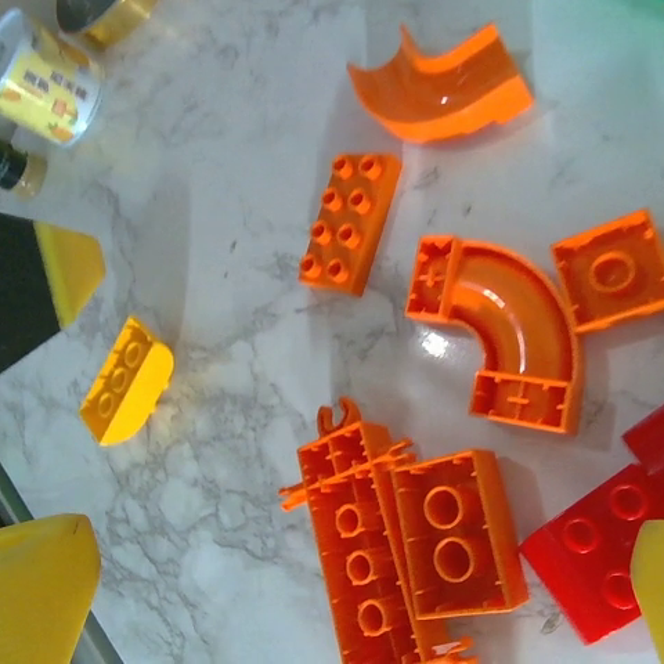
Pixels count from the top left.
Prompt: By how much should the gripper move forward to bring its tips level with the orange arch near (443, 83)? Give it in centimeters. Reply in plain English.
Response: Measured along the approach axis, the fingertips are short of the orange arch near (443, 83) by 17.9 centimeters.

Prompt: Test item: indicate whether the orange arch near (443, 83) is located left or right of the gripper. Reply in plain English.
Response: In the photo, the orange arch near (443, 83) is found to the right of the gripper.

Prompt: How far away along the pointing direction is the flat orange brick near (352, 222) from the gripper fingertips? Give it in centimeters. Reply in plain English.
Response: Moving straight along its axis, the tool tip reaches the level of the flat orange brick near (352, 222) after 16.9 centimeters.

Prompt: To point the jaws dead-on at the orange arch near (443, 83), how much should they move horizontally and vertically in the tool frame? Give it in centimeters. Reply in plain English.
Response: In the end effector's frame, pointing the fingers straight at the orange arch near (443, 83) calls for a shift of 3.1 centimeters to the right and 7.3 centimeters up.

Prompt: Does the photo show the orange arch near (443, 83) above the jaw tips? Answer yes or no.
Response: Yes.

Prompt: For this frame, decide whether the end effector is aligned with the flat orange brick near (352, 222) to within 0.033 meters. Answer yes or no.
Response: Yes

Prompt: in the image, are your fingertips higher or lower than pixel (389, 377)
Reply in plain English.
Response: In the image, the fingertips appear lower than pixel (389, 377).

